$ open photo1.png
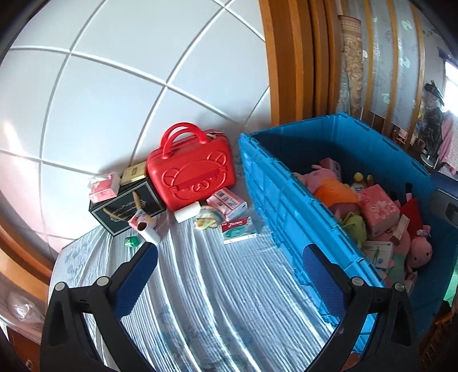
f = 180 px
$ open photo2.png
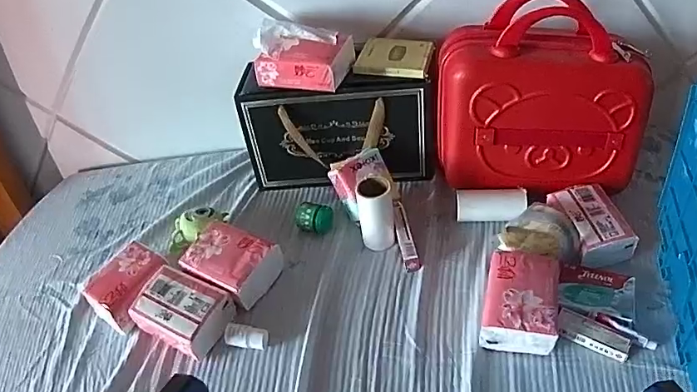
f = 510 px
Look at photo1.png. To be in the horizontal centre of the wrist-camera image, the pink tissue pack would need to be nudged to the right.
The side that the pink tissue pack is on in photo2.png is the right.
